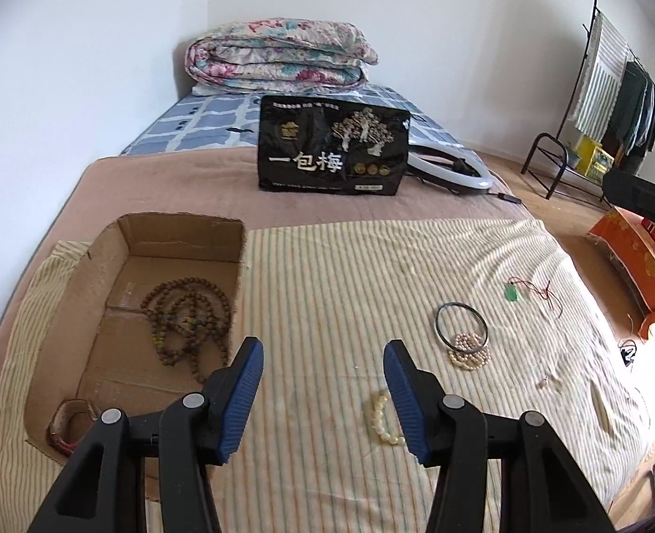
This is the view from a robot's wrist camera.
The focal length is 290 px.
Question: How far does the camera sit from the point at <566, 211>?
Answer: Looks like 144.2 cm.

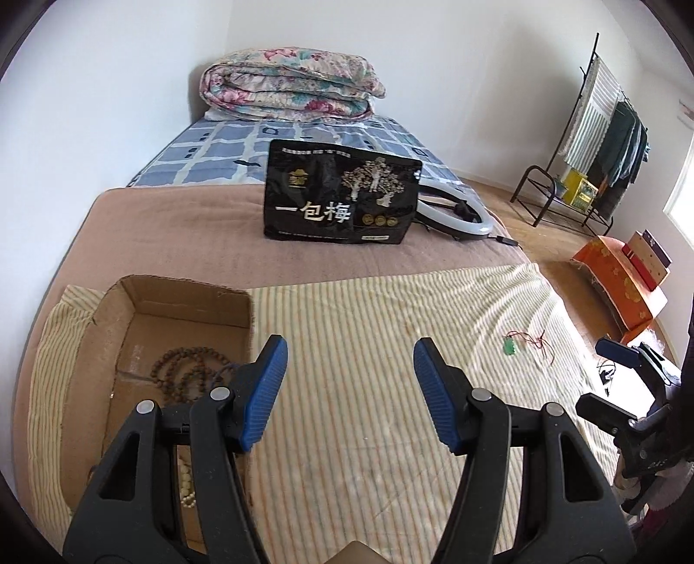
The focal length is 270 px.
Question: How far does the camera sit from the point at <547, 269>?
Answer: Looks like 121.1 cm.

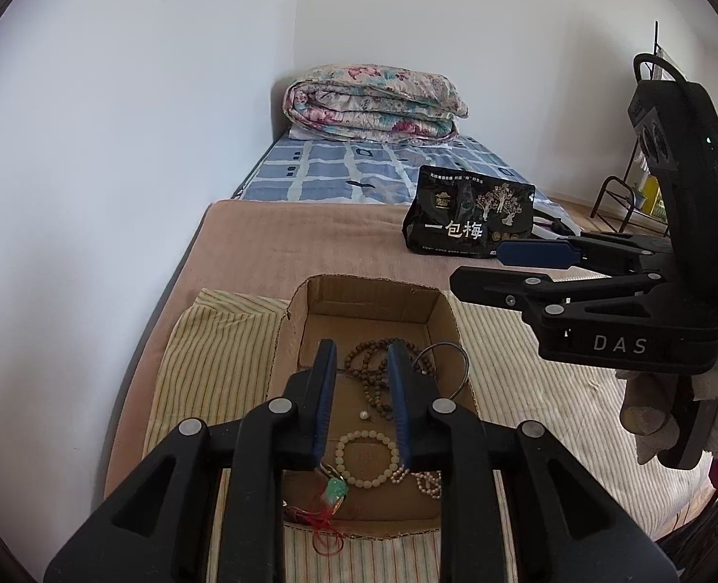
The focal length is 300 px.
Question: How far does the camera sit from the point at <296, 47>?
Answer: Looks like 112.0 cm.

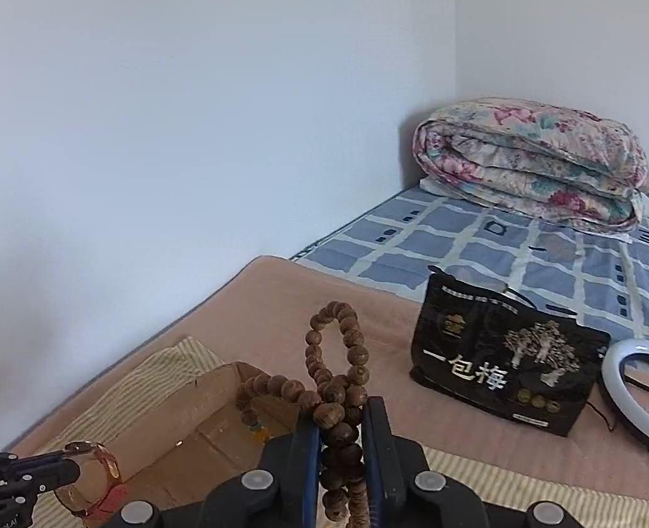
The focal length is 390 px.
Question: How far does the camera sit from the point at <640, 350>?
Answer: Looks like 48.0 cm.

